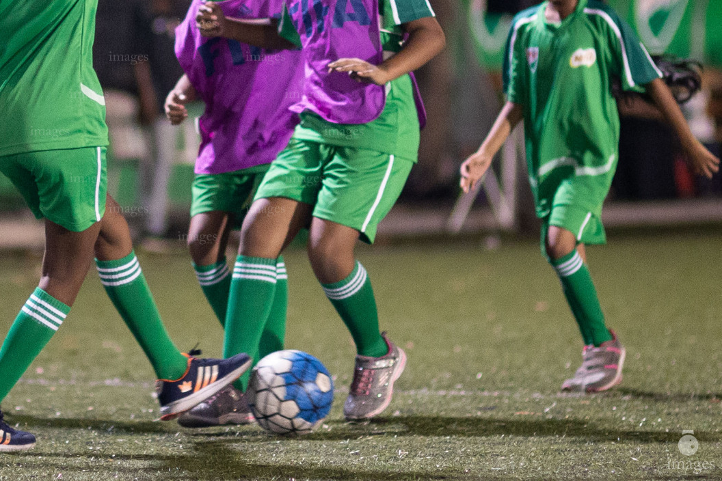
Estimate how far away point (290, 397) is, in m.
8.133
